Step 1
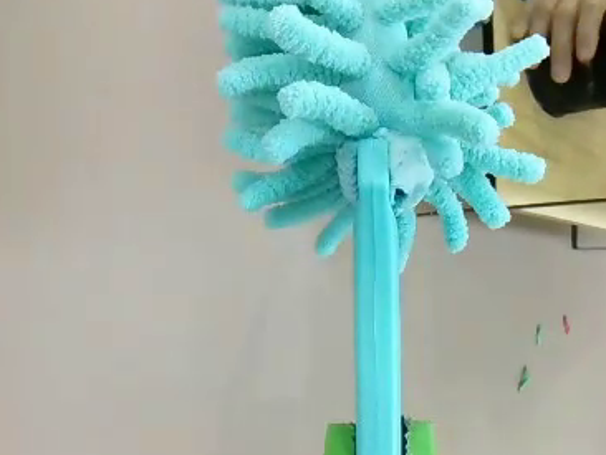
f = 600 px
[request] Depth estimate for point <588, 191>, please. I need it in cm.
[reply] Approximately 56.2 centimeters.
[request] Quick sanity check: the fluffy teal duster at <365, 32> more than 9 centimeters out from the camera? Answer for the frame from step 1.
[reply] yes
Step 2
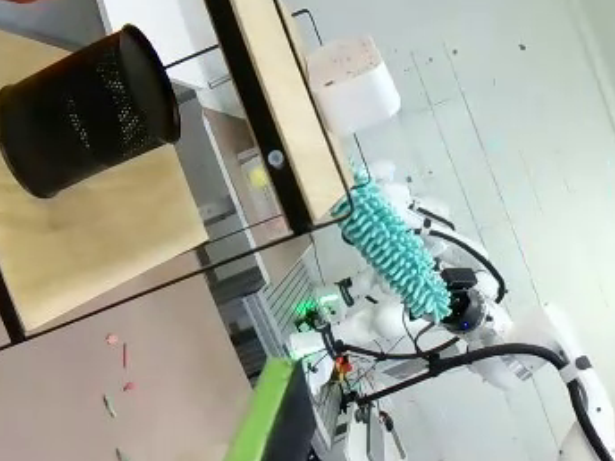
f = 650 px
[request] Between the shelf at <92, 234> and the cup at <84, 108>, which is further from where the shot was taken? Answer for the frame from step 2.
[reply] The shelf, I'd say.
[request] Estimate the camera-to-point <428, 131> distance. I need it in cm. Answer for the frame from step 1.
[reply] The camera is 13.7 centimeters from point <428, 131>.
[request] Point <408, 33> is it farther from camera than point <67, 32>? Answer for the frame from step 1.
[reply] no
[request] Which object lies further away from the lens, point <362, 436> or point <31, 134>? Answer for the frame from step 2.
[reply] Point <362, 436>.
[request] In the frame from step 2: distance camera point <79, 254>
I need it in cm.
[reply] I'd say 44.0 centimeters.
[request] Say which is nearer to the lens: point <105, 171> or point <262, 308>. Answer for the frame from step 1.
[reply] Point <105, 171>.
